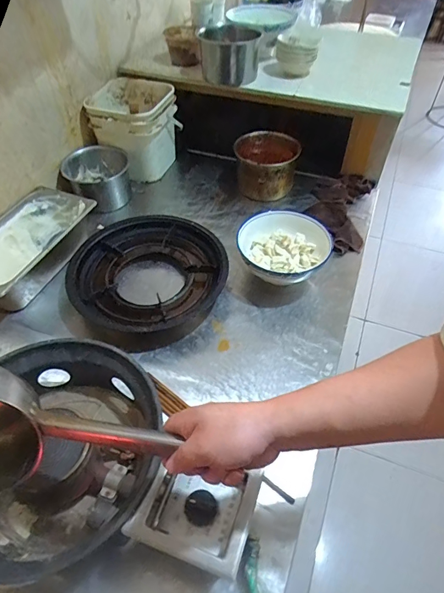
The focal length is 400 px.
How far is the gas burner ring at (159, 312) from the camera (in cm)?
86.7
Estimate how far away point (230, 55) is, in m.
1.011
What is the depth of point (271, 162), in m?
1.044
